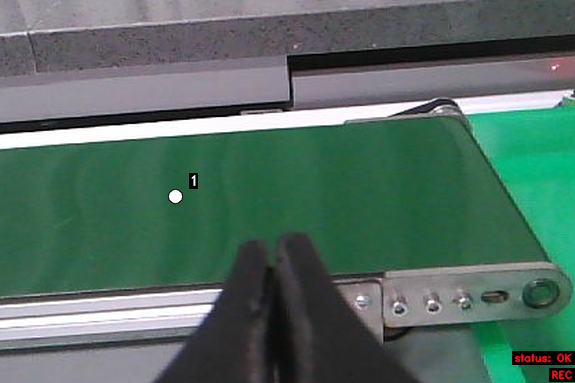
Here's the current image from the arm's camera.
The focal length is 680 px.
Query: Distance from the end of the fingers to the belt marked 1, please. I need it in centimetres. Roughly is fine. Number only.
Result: 26
